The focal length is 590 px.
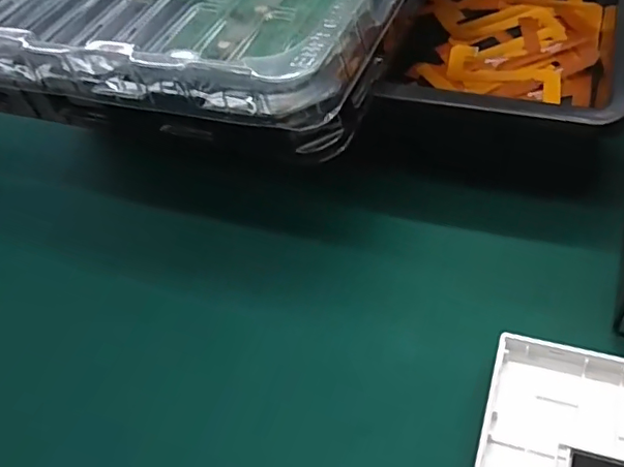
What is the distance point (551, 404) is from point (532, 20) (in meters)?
0.319

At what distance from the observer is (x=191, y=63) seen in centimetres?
30.0

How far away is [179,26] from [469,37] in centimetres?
23.3

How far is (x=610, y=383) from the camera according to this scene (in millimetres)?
291

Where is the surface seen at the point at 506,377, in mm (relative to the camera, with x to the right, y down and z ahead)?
(104, 77, 309)

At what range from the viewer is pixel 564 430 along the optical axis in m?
0.288

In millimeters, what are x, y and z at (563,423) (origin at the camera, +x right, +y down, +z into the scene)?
(127, 96, 290)

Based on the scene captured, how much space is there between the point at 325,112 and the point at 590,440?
0.686 feet

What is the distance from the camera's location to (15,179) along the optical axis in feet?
1.981

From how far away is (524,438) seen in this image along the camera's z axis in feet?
0.958

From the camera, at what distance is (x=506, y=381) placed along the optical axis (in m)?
0.308

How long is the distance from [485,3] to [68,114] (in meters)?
0.341

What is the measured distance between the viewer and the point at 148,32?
0.377 meters

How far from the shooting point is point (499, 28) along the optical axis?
18.18 inches

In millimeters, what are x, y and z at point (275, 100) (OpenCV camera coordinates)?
(-17, -67, 294)

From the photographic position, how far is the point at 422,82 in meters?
0.443

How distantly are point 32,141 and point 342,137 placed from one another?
0.405m
